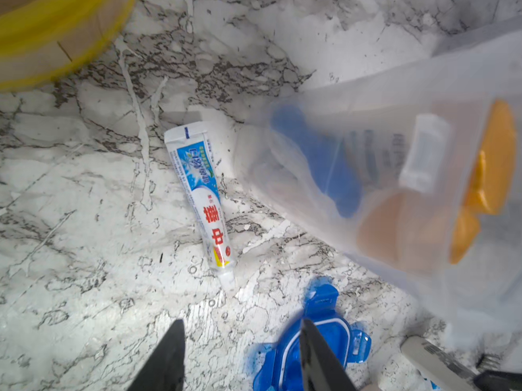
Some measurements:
Distance the end effector must still advance to come level with the toothpaste tube seen at (187, 141)? I need it in millimetres. Use a full sentence.
The fingertips would come level with the toothpaste tube seen at (187, 141) after a forward move of 83 mm.
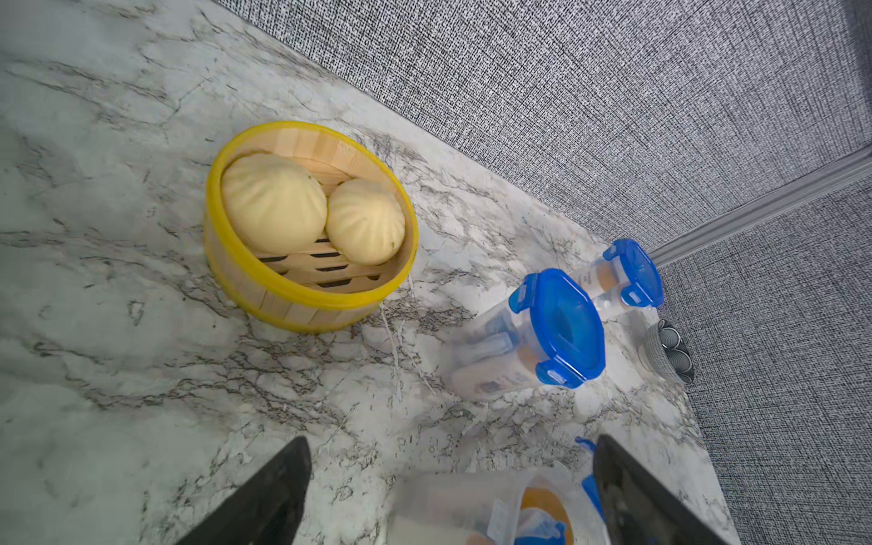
Distance the end effector must still advance to come level with the blue clip lid seen at (564, 316)? I need it in millimetres. Use a full sentence.
The fingertips would come level with the blue clip lid seen at (564, 316) after a forward move of 133 mm.
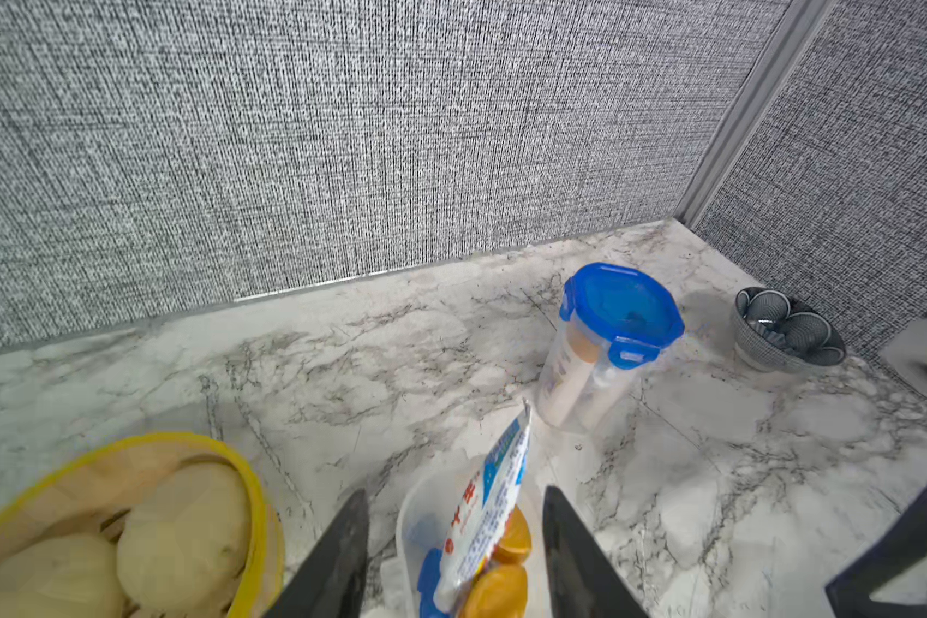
Distance the end effector must still advance to come level with the toothpaste tube seen at (485, 503)? I need it in millimetres. Use a full sentence.
The fingertips would come level with the toothpaste tube seen at (485, 503) after a forward move of 50 mm.
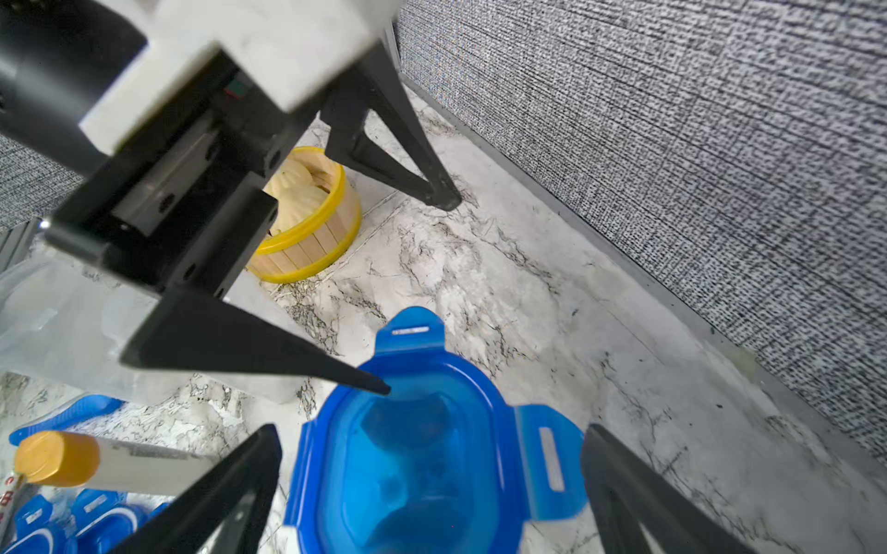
Distance the end effector must still advance to come level with the blue lid seen at (420, 474)? I need it in millimetres. Use a full sentence.
The fingertips would come level with the blue lid seen at (420, 474) after a forward move of 9 mm.
